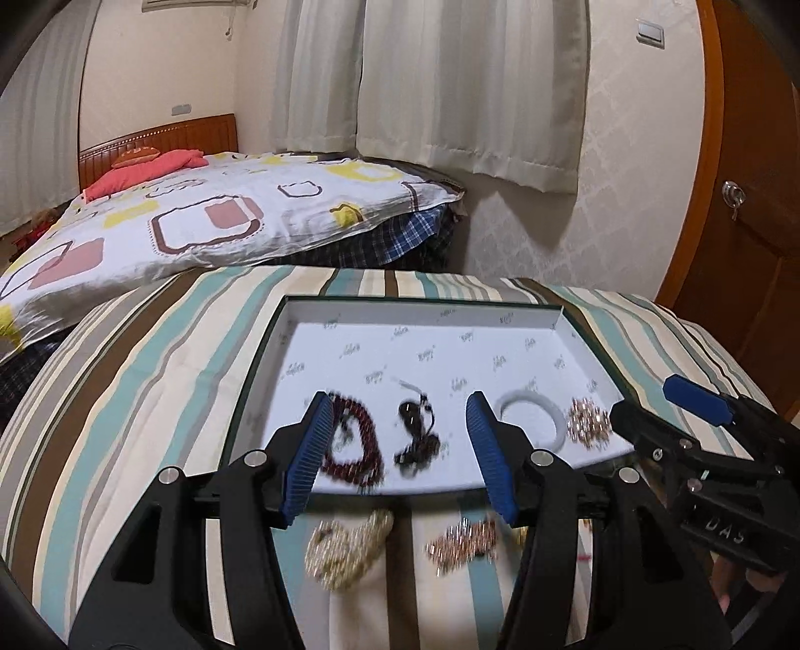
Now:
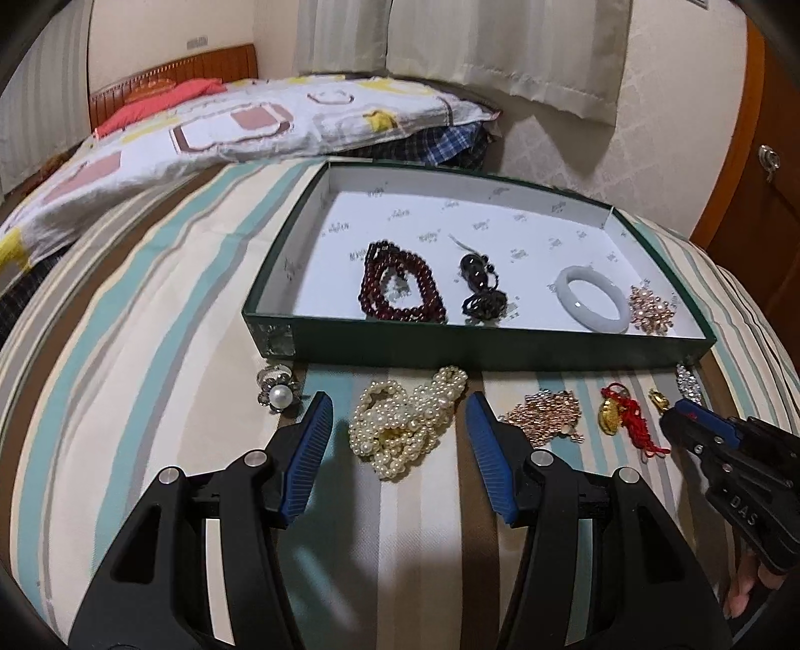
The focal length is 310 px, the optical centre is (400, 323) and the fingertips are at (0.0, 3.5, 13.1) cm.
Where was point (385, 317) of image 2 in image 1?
[329, 471]
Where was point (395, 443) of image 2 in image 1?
[337, 570]
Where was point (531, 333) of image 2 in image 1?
[449, 492]
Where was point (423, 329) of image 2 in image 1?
[358, 495]
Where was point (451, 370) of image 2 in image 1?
[382, 514]
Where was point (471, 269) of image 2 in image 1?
[407, 416]
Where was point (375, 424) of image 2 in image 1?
[322, 557]
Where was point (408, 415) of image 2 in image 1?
[344, 553]
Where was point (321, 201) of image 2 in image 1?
[280, 338]
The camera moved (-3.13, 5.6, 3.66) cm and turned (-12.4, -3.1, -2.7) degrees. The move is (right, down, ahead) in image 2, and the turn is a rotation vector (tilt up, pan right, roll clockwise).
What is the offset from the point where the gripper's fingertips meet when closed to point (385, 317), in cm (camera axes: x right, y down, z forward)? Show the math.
Match in image 1: (329, 471)
Lens distortion: too large to triangulate
Depth ≈ 16.6 cm
Right of the camera = (x - centre x) * depth / focal length = (385 - 400) * 16.6 / 310 = -0.8 cm
Down from the camera = (y - centre y) * depth / focal length = (317 - 323) * 16.6 / 310 = -0.3 cm
From the fingertips = (right, down, depth) - fingertips = (-0.8, -0.3, 16.6) - (0.0, 3.5, 13.1) = (-0.8, -3.8, 3.5) cm
Between the fingers? no
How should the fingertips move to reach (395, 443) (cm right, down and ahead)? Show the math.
Match in image 1: (337, 570)
Lens distortion: too large to triangulate
Depth ≈ 12.1 cm
Right of the camera ≈ -0.2 cm
Down from the camera ≈ 5.0 cm
From the fingertips = (right, down, depth) - fingertips = (-0.2, 5.0, 12.1) - (0.0, 3.5, 13.1) = (-0.2, 1.5, -1.0) cm
Between the fingers? maybe
